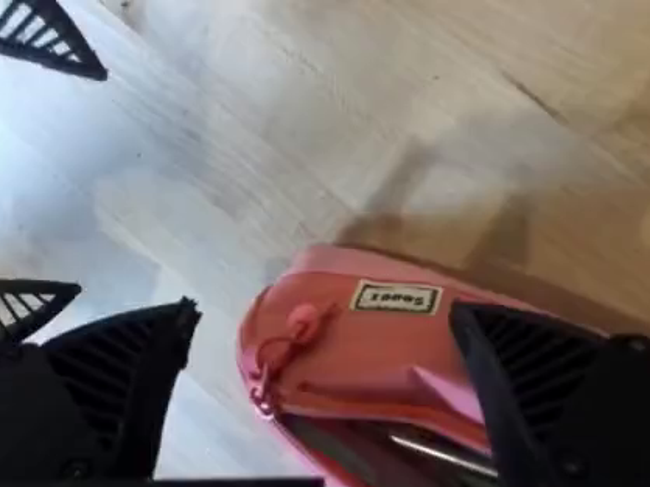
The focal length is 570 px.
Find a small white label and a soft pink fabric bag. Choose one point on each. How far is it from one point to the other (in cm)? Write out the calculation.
Small white label: at (412, 297), depth: about 23.6 cm
Soft pink fabric bag: at (339, 360), depth: about 21.9 cm
Difference in the image plane: about 3.9 cm
Depth difference = 23.6 - 21.9 = 1.7 cm
Total distance = sqrt(difference in the image plane^2 + depth difference^2) = sqrt(3.9^2 + 1.7^2) = 4.3 cm
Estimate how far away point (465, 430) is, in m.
0.216
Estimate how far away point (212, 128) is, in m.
0.294
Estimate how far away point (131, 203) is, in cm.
31.5
